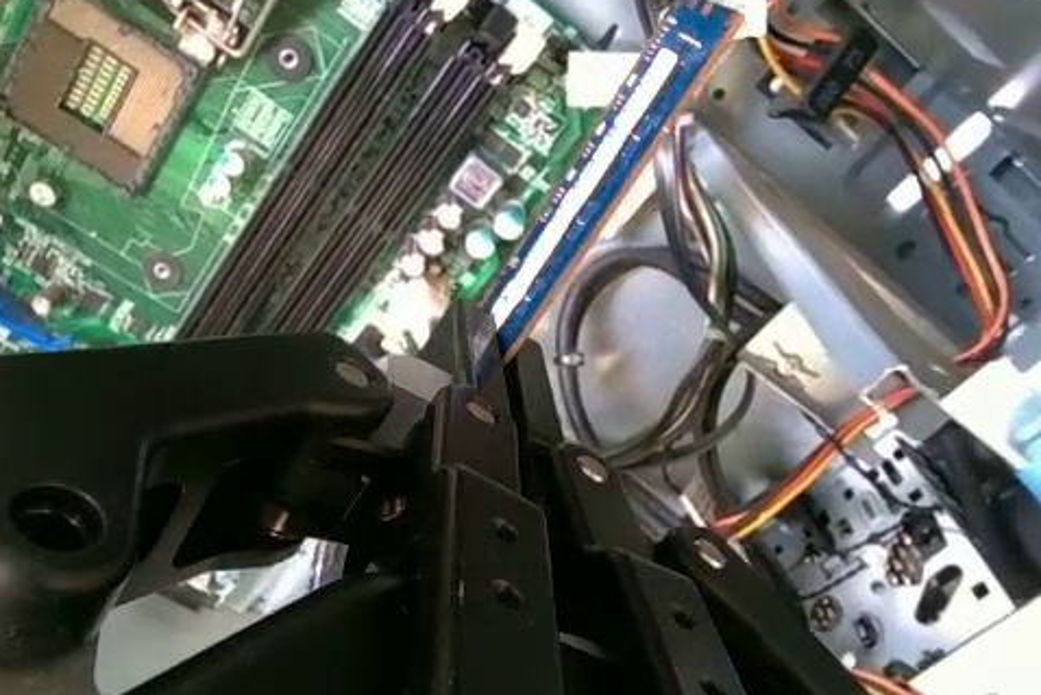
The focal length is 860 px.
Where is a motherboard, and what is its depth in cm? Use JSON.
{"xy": [79, 105], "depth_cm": 23.4}
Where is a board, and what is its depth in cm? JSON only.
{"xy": [107, 258], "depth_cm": 25.7}
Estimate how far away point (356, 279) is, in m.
0.254
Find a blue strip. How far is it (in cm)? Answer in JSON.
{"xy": [693, 38], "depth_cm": 13.2}
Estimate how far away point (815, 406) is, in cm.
22.6
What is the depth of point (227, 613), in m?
0.341
